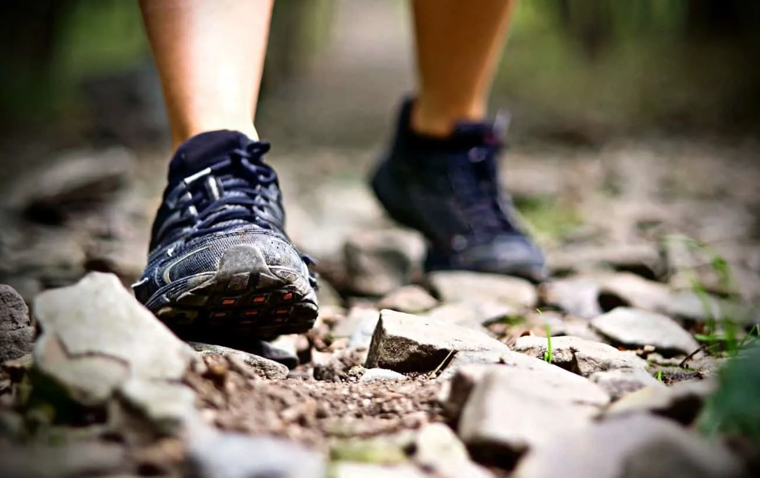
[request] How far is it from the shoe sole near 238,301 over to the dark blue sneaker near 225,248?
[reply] 3.3 centimeters
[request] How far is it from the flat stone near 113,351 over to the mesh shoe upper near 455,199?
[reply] 47.7 centimeters
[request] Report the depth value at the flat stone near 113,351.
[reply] 54.9 centimeters
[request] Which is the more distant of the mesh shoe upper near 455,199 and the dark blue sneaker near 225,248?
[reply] the mesh shoe upper
